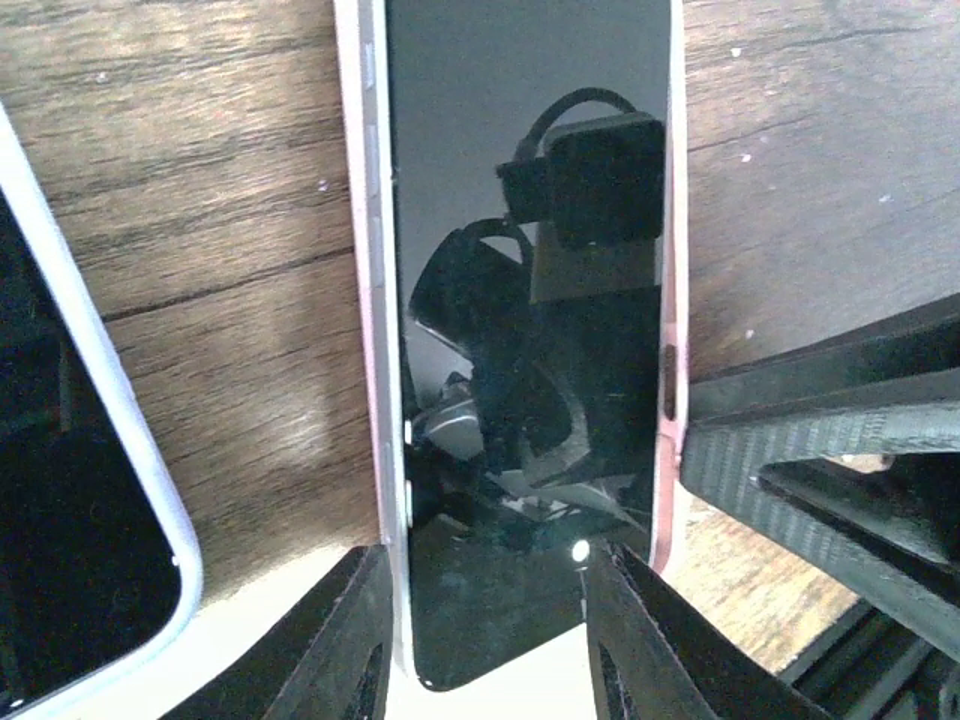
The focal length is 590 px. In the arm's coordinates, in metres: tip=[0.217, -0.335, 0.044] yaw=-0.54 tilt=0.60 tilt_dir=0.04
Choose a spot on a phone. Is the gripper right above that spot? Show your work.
Phone: pixel (518, 128)
Spot straight below the gripper: (432, 532)
Error right in the picture: about 0.018 m
Error up in the picture: about 0.077 m
Picture right, in the arm's axes = (cos(yaw), sin(yaw)) = (cos(-0.54), sin(-0.54)) = (0.858, -0.514)
Picture up, in the arm's axes = (-sin(yaw), cos(yaw)) = (0.514, 0.858)
Move = error right * picture right + error up * picture up = 0.018 * (0.858, -0.514) + 0.077 * (0.514, 0.858) = (0.055, 0.057) m
New position = tip + move = (0.217, -0.335) + (0.055, 0.057) = (0.272, -0.278) m
Distance to move = sqrt(0.055^2 + 0.057^2) = 0.079 m
Lined up (within 0.02 m)? 0.079 >= 0.02, so no
